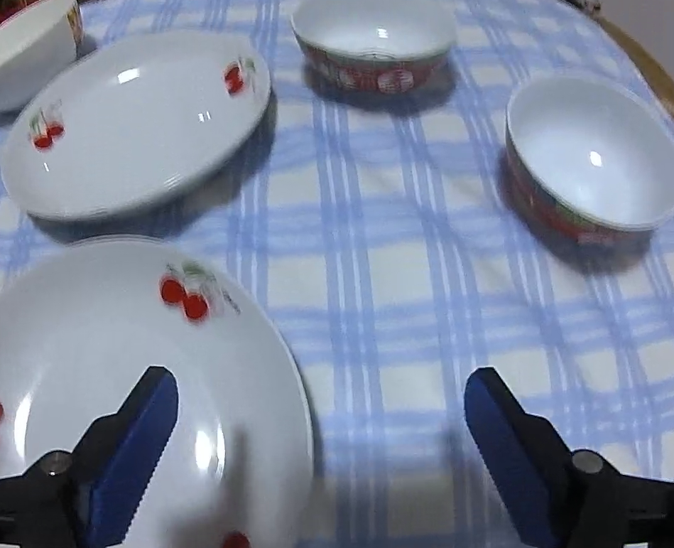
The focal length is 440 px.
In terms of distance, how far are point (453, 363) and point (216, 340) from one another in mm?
107

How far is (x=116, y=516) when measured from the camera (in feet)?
0.22

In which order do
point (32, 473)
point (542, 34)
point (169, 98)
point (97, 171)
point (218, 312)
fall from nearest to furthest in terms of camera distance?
point (32, 473) < point (218, 312) < point (97, 171) < point (169, 98) < point (542, 34)

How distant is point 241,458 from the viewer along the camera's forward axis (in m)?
0.17

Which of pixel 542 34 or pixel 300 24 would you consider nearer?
pixel 300 24

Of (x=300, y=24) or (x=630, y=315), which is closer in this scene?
(x=630, y=315)

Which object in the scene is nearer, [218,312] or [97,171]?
[218,312]

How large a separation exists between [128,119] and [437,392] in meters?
0.27

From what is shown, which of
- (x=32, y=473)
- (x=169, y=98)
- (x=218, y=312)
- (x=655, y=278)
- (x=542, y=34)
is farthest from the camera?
(x=542, y=34)

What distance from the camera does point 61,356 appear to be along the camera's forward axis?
191 mm

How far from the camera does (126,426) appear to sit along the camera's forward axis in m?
0.08

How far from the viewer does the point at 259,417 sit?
0.578 feet

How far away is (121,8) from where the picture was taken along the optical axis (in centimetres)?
35.8

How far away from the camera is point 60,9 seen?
295 mm

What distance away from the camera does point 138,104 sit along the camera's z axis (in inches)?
11.08

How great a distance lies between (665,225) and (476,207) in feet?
0.48

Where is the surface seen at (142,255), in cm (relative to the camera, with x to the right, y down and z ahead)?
(-9.2, -0.8, 19.4)

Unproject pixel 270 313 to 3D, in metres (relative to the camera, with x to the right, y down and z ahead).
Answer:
(-0.031, 0.019, 0.205)

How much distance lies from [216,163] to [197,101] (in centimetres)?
9.7

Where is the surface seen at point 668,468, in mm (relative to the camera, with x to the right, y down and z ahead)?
(172, 102, 161)

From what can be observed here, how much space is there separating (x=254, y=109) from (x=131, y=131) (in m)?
0.10

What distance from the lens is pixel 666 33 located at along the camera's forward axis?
885 millimetres

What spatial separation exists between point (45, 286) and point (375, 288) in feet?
0.55
